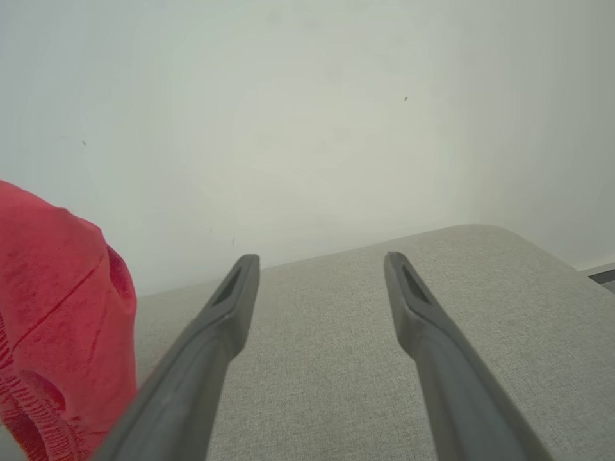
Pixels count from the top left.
Comparing the surface at 262,205 with the surface at 406,371, the object at greater depth is the surface at 262,205.
The camera sees the surface at 93,44 at a depth of fifty-three centimetres.
The distance from the camera to the surface at 189,55 comes out to fifty-four centimetres.
The distance of the surface at 189,55 from the surface at 99,187 is about twenty-nine centimetres.
